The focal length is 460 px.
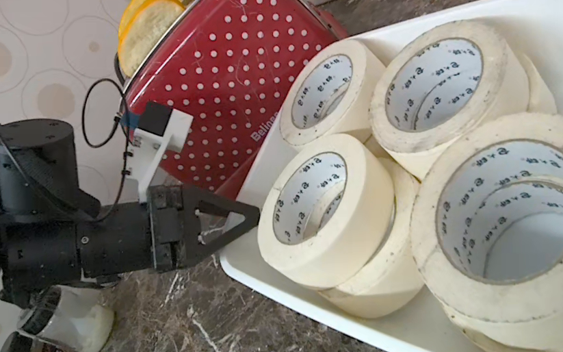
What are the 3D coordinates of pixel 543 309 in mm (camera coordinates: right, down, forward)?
(119, 55, 207)

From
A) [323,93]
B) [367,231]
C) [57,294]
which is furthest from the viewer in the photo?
[57,294]

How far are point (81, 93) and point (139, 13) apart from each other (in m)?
0.40

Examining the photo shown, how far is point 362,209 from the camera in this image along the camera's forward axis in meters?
0.32

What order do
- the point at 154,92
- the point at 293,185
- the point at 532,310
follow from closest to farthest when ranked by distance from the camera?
the point at 532,310, the point at 293,185, the point at 154,92

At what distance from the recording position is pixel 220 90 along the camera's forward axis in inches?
20.06

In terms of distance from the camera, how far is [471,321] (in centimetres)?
23.7

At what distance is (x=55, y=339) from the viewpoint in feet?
2.19

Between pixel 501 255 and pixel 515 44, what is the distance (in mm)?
153

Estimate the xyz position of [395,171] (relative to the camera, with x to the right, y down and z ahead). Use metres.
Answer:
(0.092, -0.004, 0.363)

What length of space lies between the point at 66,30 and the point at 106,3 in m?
0.09

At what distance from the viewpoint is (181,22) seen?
47.8 cm

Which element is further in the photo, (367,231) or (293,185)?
(293,185)

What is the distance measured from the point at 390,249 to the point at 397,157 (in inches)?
2.38

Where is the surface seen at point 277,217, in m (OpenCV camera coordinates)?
(-0.002, 0.031, 0.392)

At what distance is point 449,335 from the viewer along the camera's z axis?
314 mm

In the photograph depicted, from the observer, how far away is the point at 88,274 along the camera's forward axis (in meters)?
0.39

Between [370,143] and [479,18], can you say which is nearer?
[479,18]

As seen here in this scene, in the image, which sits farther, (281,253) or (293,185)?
(293,185)

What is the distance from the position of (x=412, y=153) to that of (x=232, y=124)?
27.0cm

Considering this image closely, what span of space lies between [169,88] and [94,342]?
38.8 centimetres

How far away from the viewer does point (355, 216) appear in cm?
31.7

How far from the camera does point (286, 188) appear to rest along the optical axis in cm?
40.4
